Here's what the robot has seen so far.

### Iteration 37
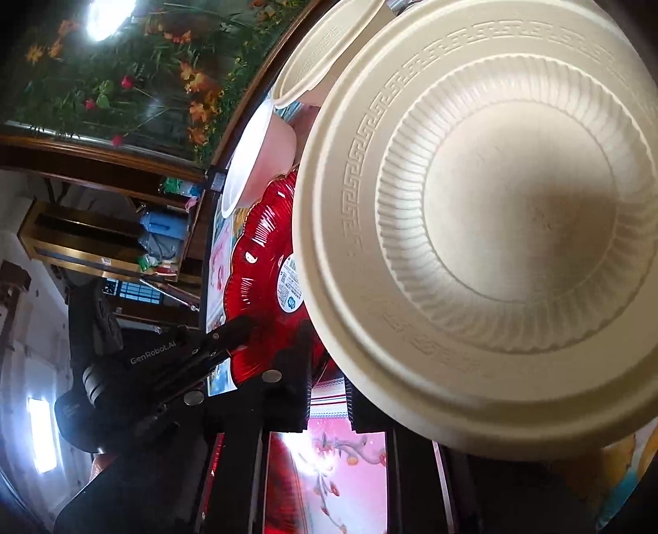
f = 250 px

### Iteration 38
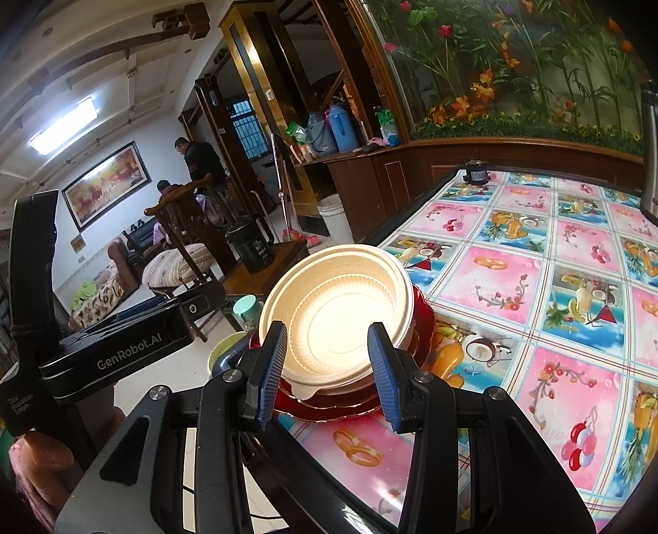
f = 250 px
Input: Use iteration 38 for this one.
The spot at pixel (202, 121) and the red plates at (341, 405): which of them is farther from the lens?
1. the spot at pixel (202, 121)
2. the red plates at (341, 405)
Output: 1
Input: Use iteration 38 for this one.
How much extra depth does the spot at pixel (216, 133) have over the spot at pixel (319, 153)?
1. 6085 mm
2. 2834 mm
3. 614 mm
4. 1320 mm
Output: 4
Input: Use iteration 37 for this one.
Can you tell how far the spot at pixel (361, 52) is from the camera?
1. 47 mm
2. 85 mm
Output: 2
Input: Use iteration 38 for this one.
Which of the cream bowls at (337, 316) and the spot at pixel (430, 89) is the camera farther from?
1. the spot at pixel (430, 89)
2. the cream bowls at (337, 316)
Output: 1
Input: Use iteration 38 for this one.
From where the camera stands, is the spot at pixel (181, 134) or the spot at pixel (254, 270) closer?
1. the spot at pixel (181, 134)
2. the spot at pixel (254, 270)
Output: 2
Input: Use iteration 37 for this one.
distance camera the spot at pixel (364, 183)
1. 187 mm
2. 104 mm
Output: 2
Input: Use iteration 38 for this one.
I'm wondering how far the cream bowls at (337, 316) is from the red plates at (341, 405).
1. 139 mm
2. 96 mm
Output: 2
